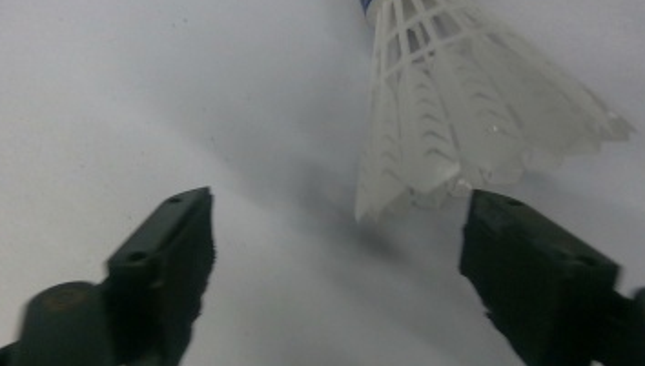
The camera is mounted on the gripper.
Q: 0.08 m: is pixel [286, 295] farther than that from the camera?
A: yes
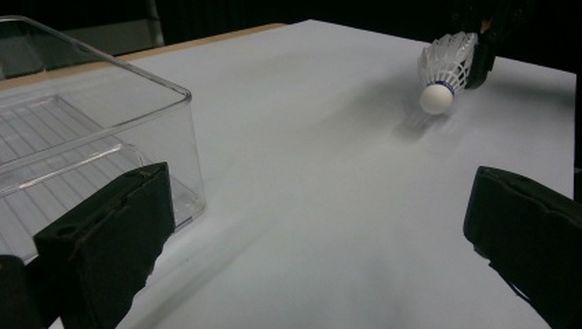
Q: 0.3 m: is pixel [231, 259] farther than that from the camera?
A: no
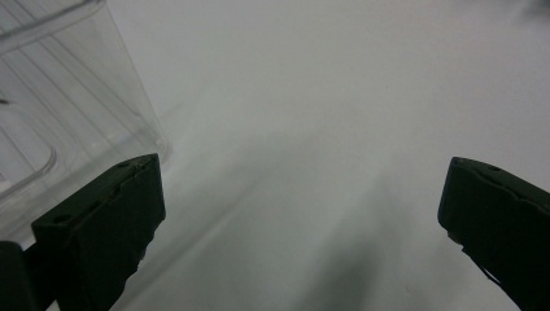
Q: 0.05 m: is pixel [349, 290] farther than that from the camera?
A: yes
